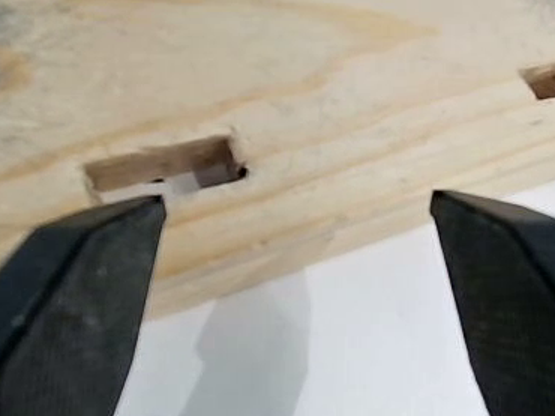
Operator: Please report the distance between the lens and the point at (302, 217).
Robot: The depth is 11.2 cm.
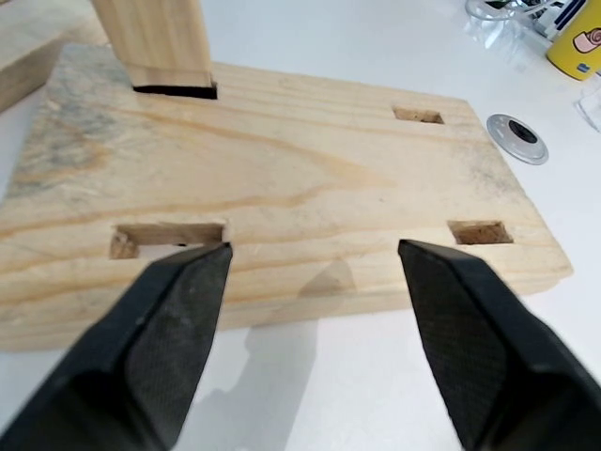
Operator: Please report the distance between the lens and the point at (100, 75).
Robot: The depth is 13.0 cm.
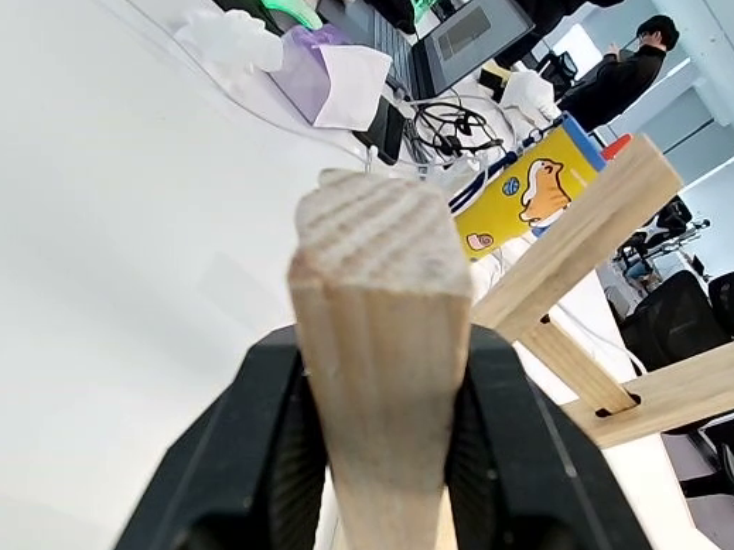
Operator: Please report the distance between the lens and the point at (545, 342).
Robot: The depth is 25.6 cm.
